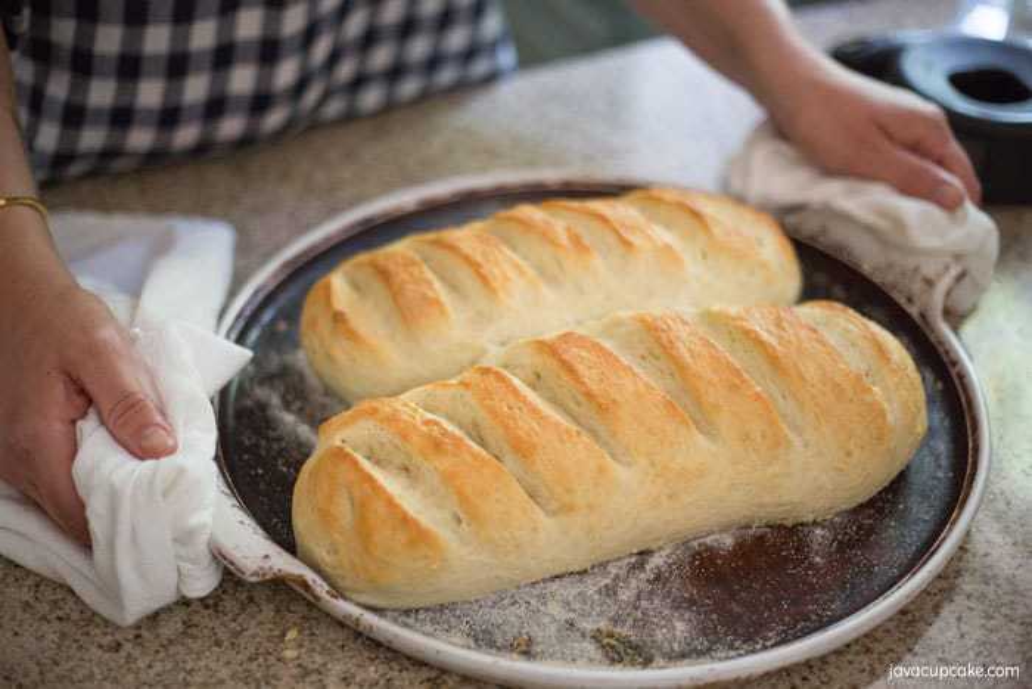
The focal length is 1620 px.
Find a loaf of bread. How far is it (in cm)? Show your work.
Pixel: (608, 449)
Edges: (294, 524), (917, 374)
Size in the image = √((917 − 294)² + (524 − 374)²) = 641 px
Actual size ≈ 29.0 cm
Distance from the camera = focal length × actual size / size in the image = 1620 × 29.0 / 641 = 73.3 cm
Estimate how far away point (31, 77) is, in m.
0.92
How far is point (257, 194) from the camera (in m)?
0.98
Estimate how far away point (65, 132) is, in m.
0.94
